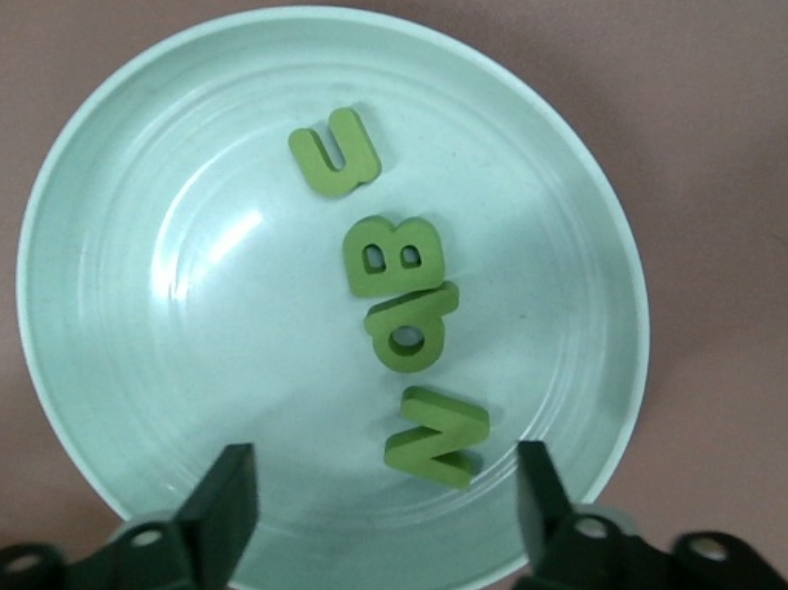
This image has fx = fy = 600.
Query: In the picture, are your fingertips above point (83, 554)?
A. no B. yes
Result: B.
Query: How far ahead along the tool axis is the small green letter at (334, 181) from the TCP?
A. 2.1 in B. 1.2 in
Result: B.
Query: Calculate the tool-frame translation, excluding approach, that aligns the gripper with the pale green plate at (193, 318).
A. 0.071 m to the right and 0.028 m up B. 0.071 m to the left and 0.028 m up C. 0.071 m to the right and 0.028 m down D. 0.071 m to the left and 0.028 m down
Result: B.
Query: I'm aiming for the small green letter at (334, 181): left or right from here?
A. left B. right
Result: A.
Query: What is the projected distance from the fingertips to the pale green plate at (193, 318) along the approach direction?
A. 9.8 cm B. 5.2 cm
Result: B.
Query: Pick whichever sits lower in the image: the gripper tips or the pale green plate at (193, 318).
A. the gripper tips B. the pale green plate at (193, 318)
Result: A.
